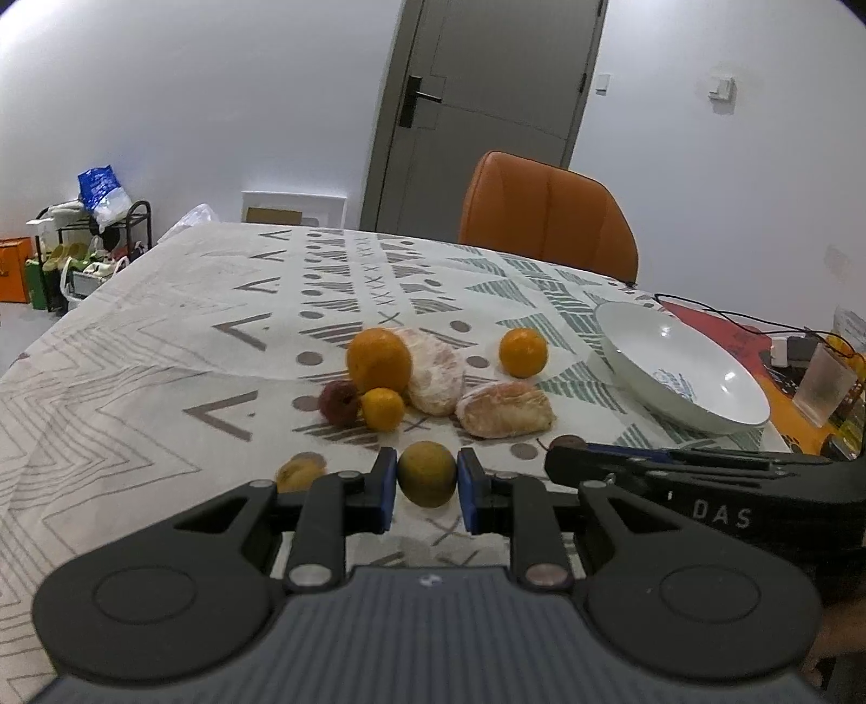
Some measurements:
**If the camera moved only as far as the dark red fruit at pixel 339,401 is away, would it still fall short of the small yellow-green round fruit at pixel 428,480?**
no

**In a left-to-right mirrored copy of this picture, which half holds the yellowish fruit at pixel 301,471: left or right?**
right

